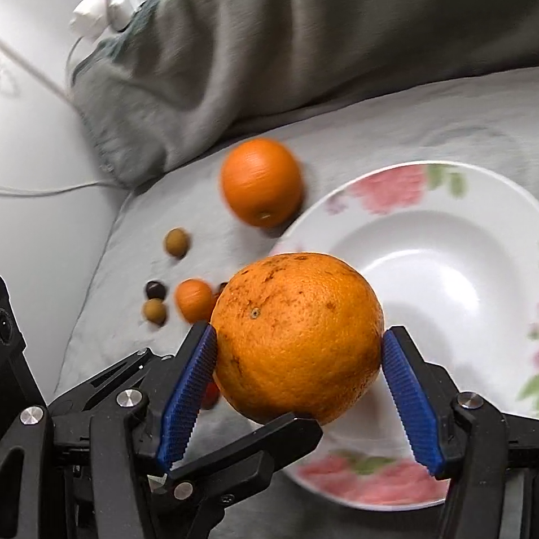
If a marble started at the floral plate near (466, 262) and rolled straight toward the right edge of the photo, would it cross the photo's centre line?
no
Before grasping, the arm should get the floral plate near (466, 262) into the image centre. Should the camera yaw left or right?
right
